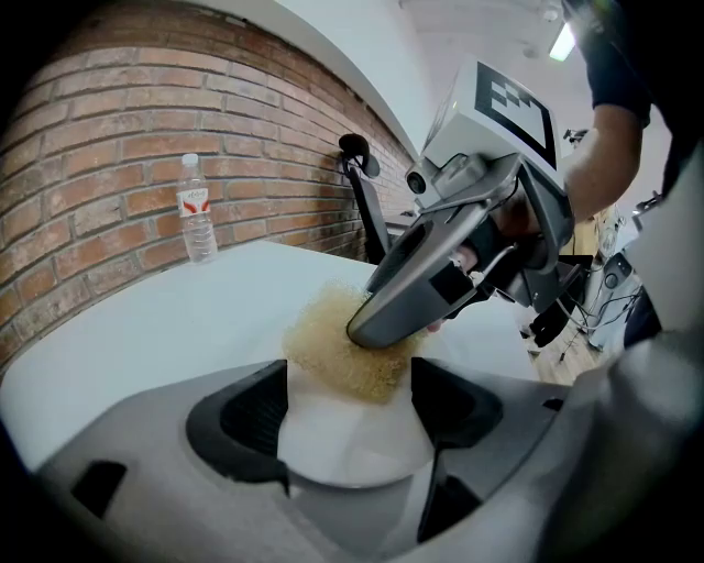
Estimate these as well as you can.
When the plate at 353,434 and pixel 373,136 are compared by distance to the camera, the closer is the plate at 353,434.
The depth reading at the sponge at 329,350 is 12 centimetres.
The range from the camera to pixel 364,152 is 49 centimetres.
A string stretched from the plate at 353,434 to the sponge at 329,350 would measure 6 centimetres.
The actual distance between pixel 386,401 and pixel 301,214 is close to 62 centimetres.
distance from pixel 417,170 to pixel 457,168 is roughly 3 centimetres
